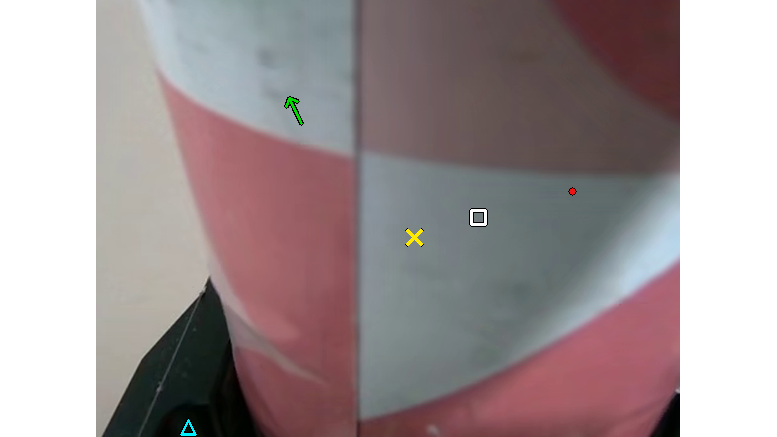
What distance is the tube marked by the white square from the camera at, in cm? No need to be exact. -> Estimated at 5 centimetres.
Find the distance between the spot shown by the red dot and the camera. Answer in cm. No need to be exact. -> 5 centimetres.
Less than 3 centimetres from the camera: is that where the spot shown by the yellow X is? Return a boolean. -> False
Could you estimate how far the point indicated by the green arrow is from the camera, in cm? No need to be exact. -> It's 5 centimetres away.
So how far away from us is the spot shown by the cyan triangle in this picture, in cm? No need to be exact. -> Roughly 6 centimetres from the viewpoint.
